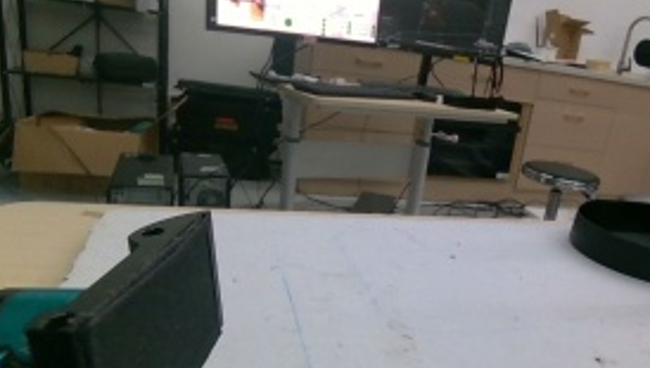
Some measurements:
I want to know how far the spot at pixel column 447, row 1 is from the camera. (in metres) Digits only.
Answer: 1.9
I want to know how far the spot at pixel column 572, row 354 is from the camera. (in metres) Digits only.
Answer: 0.3
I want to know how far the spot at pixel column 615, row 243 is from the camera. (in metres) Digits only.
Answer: 0.4
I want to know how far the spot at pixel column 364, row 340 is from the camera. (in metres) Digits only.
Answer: 0.3
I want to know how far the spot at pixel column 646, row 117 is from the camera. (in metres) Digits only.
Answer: 2.9
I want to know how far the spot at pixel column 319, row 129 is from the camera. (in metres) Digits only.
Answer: 2.7
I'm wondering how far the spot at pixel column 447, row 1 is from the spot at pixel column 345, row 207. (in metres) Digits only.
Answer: 1.1
